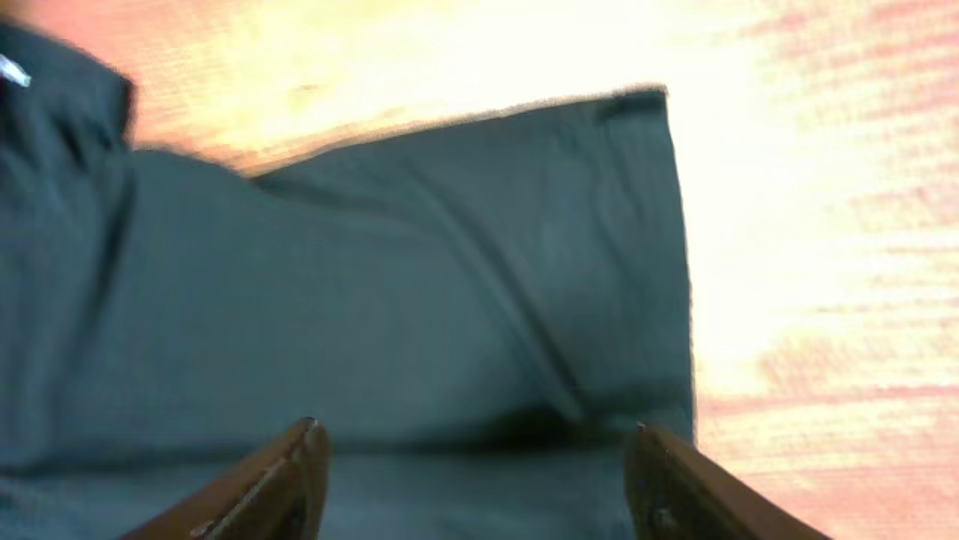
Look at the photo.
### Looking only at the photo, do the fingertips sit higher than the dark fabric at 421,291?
No.

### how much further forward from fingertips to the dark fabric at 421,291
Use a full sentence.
Ignoring sideways offset, the dark fabric at 421,291 is ahead of the fingertips along the gripper's pointing direction by 16.8 cm.

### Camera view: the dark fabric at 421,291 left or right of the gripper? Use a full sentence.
In the photo, the dark fabric at 421,291 is found to the left of the gripper.

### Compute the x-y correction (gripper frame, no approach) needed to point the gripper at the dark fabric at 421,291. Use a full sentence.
The alignment correction needed for the dark fabric at 421,291 in gripper coordinates is 3.1 cm left and 5.3 cm down.

